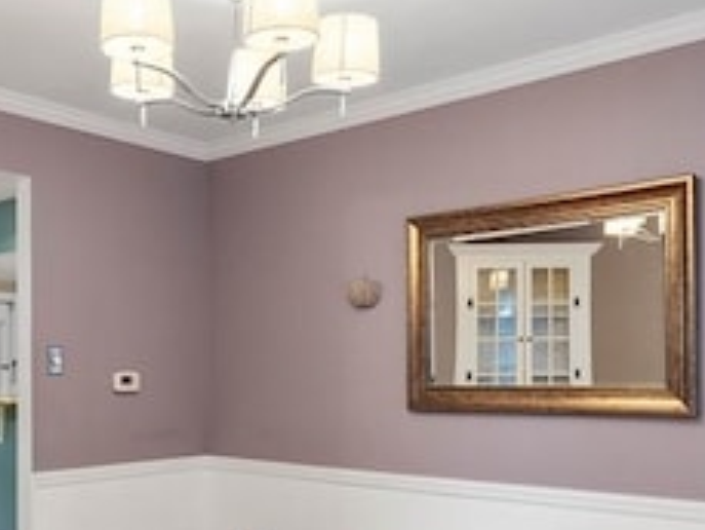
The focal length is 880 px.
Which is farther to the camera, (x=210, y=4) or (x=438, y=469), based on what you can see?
(x=438, y=469)

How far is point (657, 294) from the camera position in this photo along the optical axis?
11.7ft

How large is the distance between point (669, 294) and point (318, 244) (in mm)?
1701

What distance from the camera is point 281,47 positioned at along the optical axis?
228 centimetres

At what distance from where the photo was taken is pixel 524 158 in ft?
12.9

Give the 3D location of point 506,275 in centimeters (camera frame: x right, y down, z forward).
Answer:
(63, 6, 394)

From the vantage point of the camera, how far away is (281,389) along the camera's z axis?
15.0 feet

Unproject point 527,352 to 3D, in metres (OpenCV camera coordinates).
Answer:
(0.71, 0.38, 3.83)

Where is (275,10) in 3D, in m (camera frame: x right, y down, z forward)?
(-0.20, -0.60, 2.17)

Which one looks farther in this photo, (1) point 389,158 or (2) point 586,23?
(1) point 389,158

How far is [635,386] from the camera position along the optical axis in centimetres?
356

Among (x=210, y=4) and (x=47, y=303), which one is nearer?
(x=210, y=4)

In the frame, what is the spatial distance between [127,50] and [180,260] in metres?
2.68

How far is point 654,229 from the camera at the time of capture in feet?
11.8

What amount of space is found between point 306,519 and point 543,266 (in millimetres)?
1722

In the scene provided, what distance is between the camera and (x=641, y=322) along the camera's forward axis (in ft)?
11.8

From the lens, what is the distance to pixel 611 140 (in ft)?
12.2

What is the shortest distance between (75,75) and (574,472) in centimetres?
269

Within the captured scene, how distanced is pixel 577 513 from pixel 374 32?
217 cm

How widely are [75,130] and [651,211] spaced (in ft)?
8.71

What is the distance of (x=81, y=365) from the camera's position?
13.8ft
